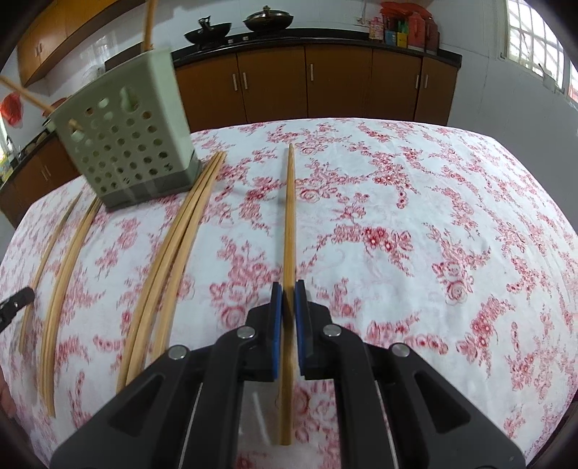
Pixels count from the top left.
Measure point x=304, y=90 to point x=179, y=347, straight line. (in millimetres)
approx. 1390 millimetres

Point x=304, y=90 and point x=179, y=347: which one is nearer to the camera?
point x=179, y=347

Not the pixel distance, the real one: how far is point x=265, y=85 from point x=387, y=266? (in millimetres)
approx. 1299 millimetres

